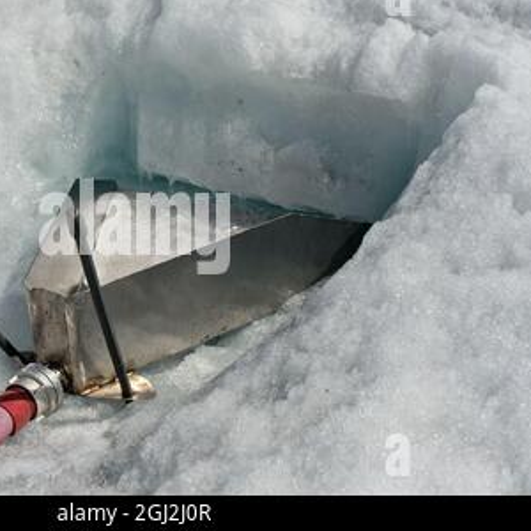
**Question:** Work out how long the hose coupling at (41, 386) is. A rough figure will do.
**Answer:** ~0.1 m

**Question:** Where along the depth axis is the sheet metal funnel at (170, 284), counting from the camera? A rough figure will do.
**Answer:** ~2.7 m

